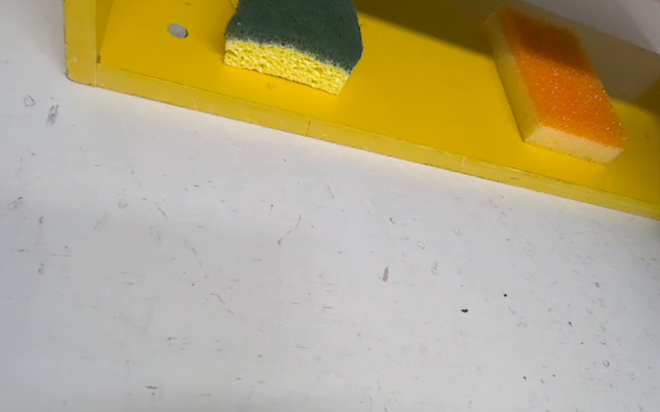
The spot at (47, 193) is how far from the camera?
about 0.20 metres
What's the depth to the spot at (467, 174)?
about 0.30 metres
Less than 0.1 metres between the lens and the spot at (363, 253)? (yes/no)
no
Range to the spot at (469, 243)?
about 0.27 metres
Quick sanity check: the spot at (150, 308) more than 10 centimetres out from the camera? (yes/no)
yes
